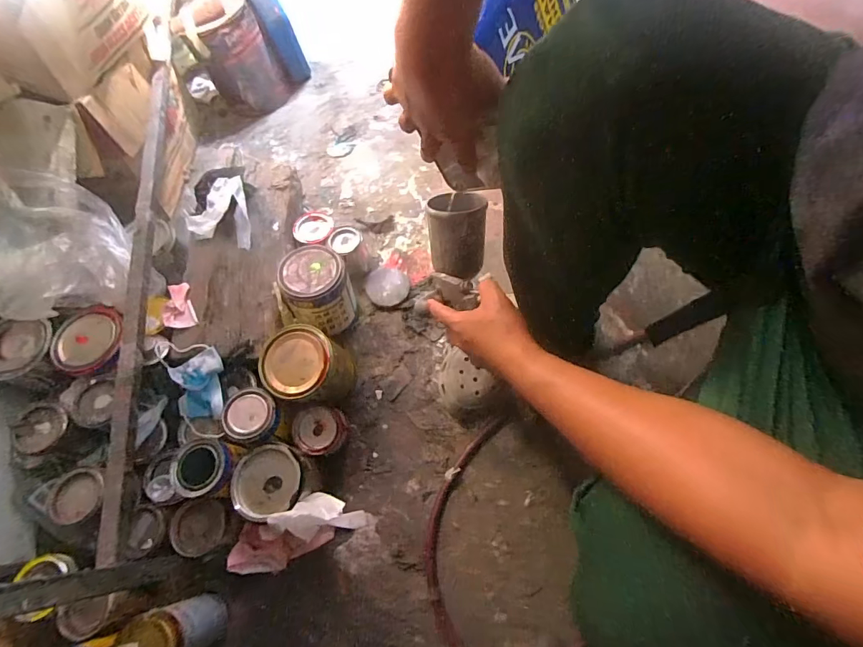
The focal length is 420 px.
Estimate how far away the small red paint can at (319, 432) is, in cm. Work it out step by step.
Opposite edges: (290, 432), (348, 431)
Physical size: about 8.9 cm
Apparent size = sqrt((348 - 290)^2 + (432 - 431)^2) = 58 px
Distance from the camera = focal length * physical size / apparent size = 420 * 8.9 / 58 = 64.4 cm
